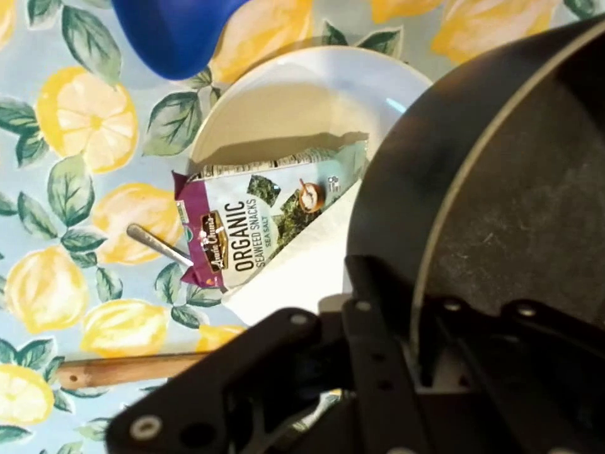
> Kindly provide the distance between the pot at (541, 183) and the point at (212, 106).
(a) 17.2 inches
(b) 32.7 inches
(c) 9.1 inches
c
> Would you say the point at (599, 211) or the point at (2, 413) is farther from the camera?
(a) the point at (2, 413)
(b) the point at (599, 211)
a
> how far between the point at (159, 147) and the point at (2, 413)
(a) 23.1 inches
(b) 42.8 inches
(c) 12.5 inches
c
